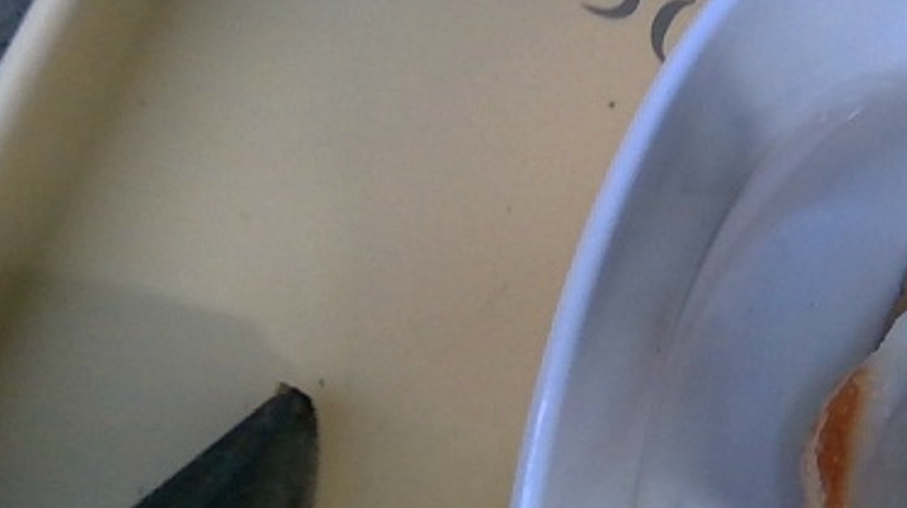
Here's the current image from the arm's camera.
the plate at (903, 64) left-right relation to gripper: Right.
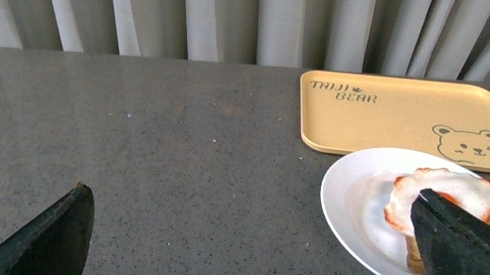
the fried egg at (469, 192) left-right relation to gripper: Right.
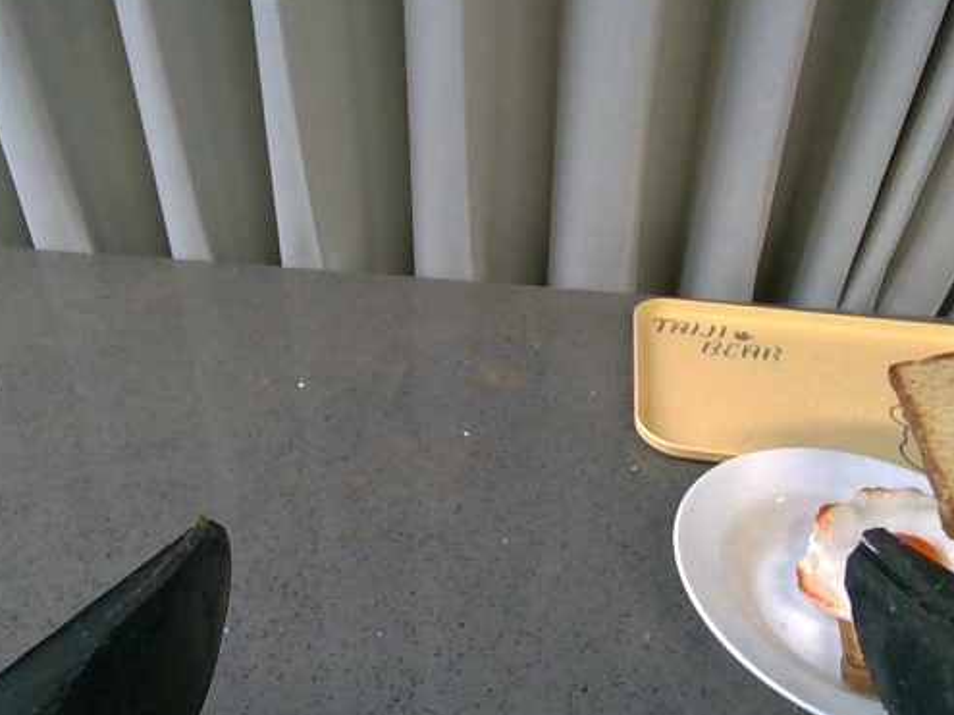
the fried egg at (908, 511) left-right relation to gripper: Right.
